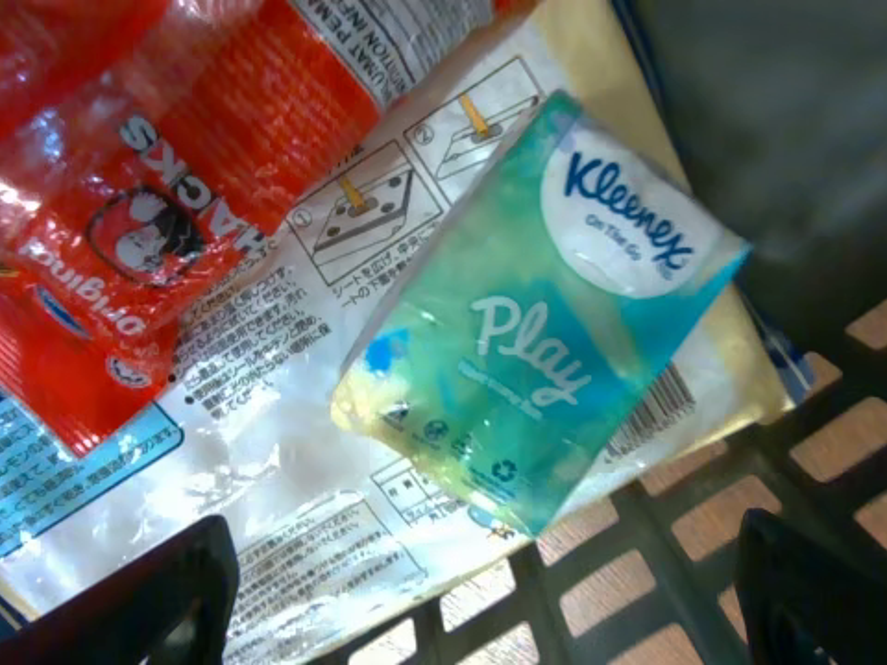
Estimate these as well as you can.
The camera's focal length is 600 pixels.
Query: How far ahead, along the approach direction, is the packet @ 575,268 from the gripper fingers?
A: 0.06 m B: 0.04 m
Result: B
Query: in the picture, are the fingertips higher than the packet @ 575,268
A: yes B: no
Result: B
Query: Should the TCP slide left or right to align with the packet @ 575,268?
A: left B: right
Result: B
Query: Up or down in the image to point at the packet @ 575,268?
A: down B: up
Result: B
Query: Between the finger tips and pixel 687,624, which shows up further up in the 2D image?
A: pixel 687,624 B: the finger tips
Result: B
